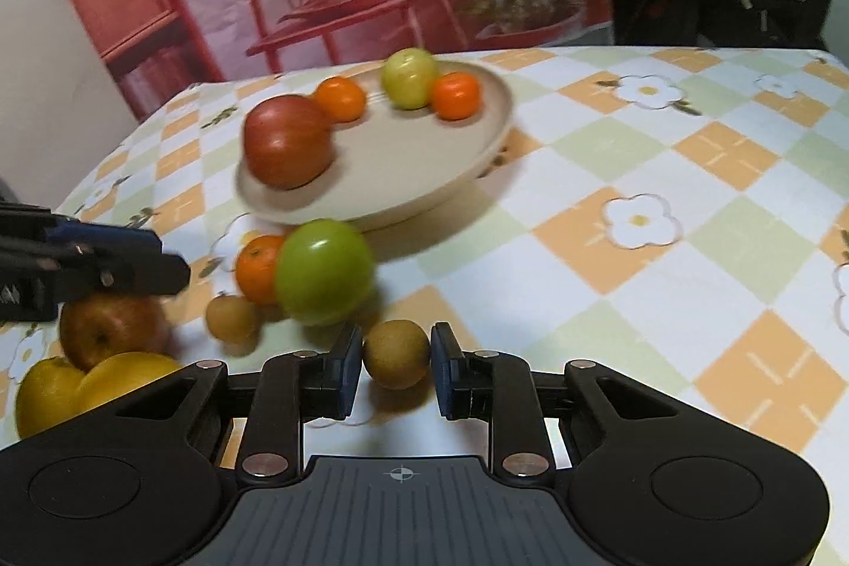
Question: Lowering the maximum range of a depth filter until one of the green fruit at pixel <326, 267> or the red apple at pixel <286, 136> is dropped, which goes first?
Answer: The red apple.

Question: First claim: the red apple is nearer the camera than the green fruit at pixel <326, 267>. Second claim: the green fruit at pixel <326, 267> is nearer the camera than the red apple. Which is false, the first claim or the second claim?
Answer: The first claim.

Question: Relative to the red apple, is steering to the left a move toward or away from it?
Answer: Toward.

